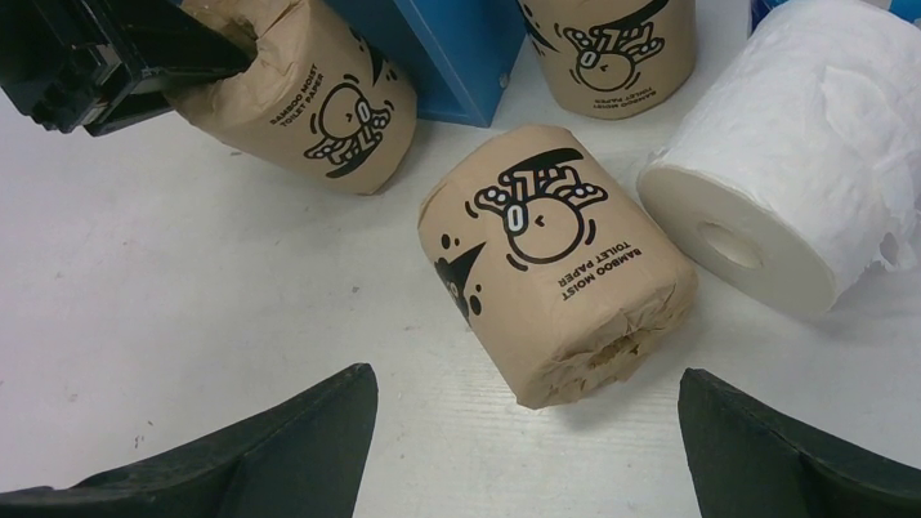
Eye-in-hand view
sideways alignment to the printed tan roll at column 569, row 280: right by 0.7 inches
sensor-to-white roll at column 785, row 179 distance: 8.6 inches
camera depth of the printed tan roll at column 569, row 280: 9.5 inches
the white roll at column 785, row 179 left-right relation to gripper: right
